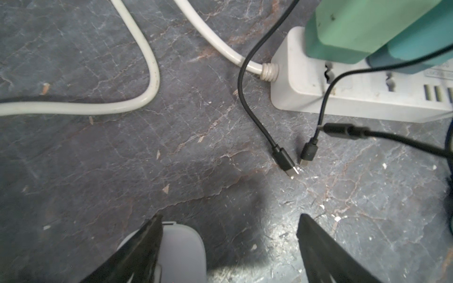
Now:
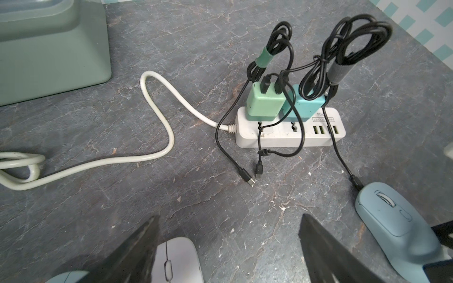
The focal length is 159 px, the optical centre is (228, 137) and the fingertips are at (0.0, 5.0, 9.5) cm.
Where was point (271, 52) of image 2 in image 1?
out of view
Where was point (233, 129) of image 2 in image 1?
[272, 73]
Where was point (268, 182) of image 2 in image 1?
[317, 174]
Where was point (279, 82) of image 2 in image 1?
out of view
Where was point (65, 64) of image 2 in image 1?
out of view
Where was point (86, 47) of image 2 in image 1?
out of view
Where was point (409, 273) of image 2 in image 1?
out of view
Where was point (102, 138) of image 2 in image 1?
[19, 60]
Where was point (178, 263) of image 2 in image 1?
out of view
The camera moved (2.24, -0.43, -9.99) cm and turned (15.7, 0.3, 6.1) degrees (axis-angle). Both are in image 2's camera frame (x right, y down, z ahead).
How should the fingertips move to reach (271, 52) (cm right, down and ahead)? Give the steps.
Same point in image 1: out of view, so can't triangulate
Depth ≈ 16.9 cm
Right of the camera ≈ 4.6 cm
Down from the camera ≈ -8.5 cm
Offset = (right, down, depth) - fingertips = (4.6, -8.5, 16.9) - (0.0, 5.0, 9.5) = (4.6, -13.5, 7.4) cm
Between the fingers? no
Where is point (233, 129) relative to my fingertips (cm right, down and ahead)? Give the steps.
Same point in image 1: (272, 73)
Lens distortion: small
With the camera's turn undone = (272, 73) rotated by (-15.7, -0.3, -6.1) degrees = (264, 116)
Disparity in x = 264 - 233 = 31 px
Pixels from centre = 264 - 228 = 36 px
Depth = (focal length · move right - pixels from centre · move ahead) / disparity = (159 · 2.24 - 36 · (-9.99)) / 31 = (356.16 - (-359.64)) / 31 = 715.8 / 31 = 23.1 cm
Right of the camera ≈ 0.7 cm
Down from the camera ≈ -1.0 cm
Offset = (right, down, depth) - fingertips = (0.7, -1.0, 23.1) - (0.0, 5.0, 9.5) = (0.7, -6.0, 13.6) cm
Between the fingers? no
